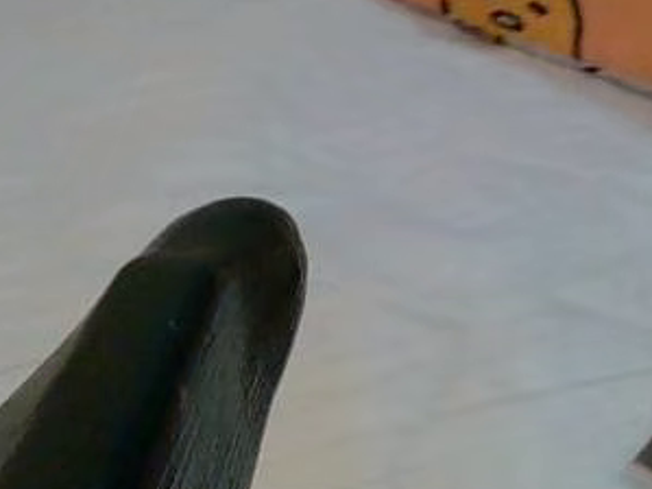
Estimate the true distance between the spot at pixel (520,27) and the spot at pixel (530,164). Use centimetres.
Approx. 13.3 cm.
How far away does the spot at pixel (306,195) sit from the point where this was shot in centimetres?
Approx. 44.0 cm.
Between the spot at pixel (382,446) and the spot at pixel (153,293), what's the distance in centimetres?
Approx. 24.6 cm.
